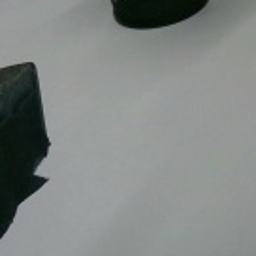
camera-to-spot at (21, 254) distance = 20 centimeters.
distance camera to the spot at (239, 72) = 25 centimeters.
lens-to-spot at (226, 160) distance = 20 centimeters.
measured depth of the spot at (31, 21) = 39 centimeters.
